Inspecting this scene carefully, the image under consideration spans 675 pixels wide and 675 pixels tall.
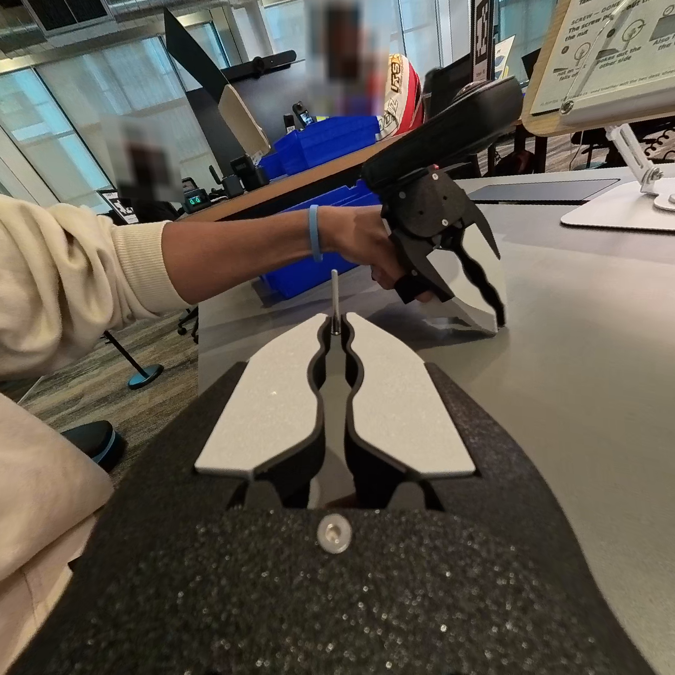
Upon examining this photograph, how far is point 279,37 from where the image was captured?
151.87 inches

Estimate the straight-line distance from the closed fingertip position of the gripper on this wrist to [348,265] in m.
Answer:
0.353

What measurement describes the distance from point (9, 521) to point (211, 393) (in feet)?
0.915

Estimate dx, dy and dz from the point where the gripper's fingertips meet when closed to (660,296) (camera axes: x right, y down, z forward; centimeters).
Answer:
(26.1, -2.4, 8.5)

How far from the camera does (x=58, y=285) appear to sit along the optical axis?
0.281 meters

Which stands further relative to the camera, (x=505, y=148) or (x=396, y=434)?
(x=505, y=148)

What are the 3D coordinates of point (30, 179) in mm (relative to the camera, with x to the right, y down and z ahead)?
(-3840, -1978, 3545)

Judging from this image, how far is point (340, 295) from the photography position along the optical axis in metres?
0.417

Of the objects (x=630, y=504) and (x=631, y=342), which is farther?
(x=631, y=342)

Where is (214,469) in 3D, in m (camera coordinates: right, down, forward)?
(-0.027, 0.029, 0.063)

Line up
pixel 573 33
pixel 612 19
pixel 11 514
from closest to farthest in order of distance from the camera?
pixel 11 514 → pixel 612 19 → pixel 573 33

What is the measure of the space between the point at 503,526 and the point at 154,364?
8.057ft

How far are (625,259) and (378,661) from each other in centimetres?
38.9

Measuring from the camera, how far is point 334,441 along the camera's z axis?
210 millimetres

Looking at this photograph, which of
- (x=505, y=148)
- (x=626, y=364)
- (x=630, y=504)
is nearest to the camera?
(x=630, y=504)

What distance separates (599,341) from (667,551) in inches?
5.51

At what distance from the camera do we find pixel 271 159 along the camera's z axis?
57.76 inches

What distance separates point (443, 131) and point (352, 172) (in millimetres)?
770

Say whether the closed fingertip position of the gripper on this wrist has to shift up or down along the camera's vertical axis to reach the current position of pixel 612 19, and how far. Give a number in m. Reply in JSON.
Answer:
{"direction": "up", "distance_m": 0.303}

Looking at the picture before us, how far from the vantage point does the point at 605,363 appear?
0.638 feet

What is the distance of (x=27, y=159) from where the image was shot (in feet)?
11.739

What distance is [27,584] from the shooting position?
0.215 metres

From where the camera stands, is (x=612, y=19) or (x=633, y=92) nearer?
(x=633, y=92)

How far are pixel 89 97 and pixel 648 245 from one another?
18.347 feet

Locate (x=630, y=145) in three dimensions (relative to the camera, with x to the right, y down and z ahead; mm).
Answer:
(344, -225, 332)

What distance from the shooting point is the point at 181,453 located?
0.066 metres

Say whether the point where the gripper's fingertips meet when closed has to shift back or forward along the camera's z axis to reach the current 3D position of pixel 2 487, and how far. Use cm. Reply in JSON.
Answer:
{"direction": "forward", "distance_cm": 7.8}
